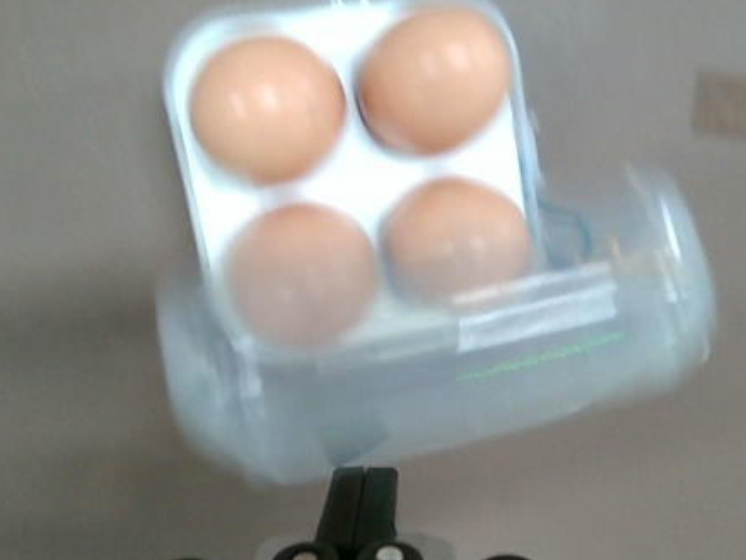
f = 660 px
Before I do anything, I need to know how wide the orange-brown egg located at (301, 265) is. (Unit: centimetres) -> Approx. 4.1cm.
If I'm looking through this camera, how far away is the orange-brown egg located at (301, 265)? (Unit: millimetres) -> Approx. 181mm.
